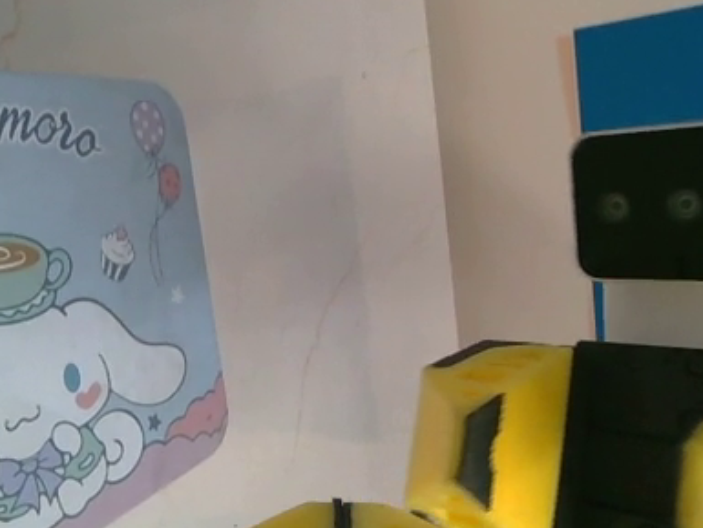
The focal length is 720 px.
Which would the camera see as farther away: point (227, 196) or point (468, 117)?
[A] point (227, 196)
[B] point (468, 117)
B
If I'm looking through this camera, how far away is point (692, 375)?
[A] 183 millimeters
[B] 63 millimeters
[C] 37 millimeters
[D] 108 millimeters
A
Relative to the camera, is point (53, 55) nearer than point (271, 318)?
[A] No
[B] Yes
B
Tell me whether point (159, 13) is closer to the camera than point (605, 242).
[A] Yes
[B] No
B
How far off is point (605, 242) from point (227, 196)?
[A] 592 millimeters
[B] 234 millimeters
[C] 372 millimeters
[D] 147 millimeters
B
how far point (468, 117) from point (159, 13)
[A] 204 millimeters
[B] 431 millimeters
B
